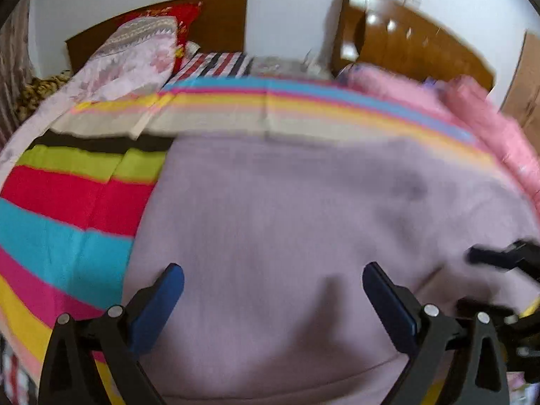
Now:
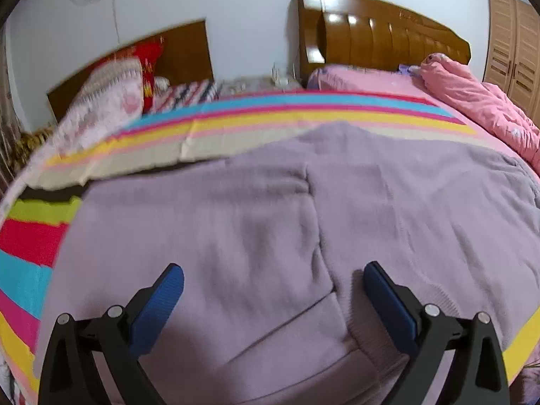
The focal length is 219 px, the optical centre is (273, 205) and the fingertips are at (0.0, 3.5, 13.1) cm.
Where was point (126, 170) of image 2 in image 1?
[202, 131]
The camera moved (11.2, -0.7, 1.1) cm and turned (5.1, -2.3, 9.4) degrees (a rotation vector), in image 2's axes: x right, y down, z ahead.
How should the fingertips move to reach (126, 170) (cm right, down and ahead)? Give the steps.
Match in image 1: (202, 131)
Lens distortion: too large to triangulate
Depth by eye ~ 25.1 cm
Right of the camera ~ -20.6 cm
Down from the camera ~ -4.9 cm
From the fingertips = (right, down, depth) - fingertips = (-20.6, -4.9, 25.1) - (0.0, 3.5, 13.1) = (-20.6, -8.4, 12.0) cm
Would closing now pinch that exact spot? no
